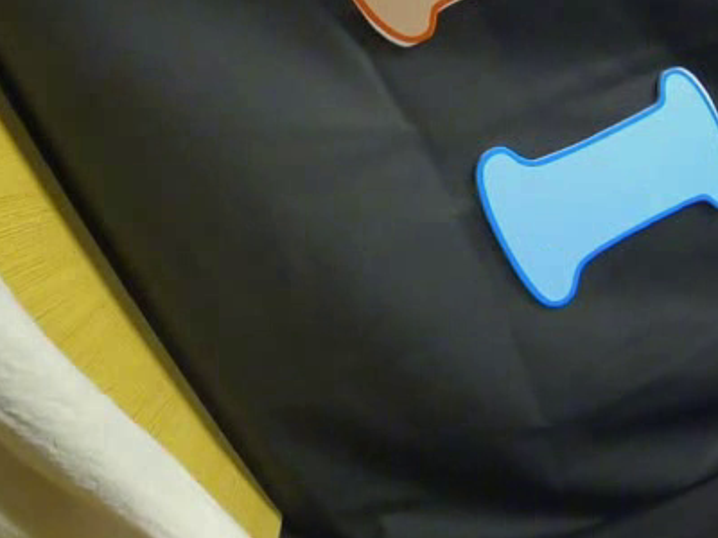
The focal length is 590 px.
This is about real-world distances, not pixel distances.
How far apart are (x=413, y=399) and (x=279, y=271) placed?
19.3 centimetres

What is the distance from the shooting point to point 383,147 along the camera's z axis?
44.5 cm

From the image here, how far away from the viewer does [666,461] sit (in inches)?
24.82

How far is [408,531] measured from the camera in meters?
0.624

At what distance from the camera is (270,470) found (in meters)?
0.577

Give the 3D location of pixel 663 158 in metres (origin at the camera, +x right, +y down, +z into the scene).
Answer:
(0.279, -0.119, 0.463)

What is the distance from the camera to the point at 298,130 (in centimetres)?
43.5

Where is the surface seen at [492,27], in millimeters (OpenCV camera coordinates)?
(113, -217, 413)

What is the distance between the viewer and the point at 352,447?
564 millimetres

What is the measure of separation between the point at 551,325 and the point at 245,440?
335mm

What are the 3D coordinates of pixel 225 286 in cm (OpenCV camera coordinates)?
(-11.5, 1.6, 48.5)

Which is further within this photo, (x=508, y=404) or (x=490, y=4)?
(x=508, y=404)

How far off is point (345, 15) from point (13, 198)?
31.9 cm

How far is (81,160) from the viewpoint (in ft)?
1.473

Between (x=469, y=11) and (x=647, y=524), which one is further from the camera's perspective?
(x=647, y=524)

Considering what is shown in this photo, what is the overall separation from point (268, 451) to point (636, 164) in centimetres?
48.0

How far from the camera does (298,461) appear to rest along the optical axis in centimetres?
57.0

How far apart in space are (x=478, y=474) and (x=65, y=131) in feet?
1.896

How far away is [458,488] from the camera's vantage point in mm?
610

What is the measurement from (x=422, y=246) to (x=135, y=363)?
0.918 feet
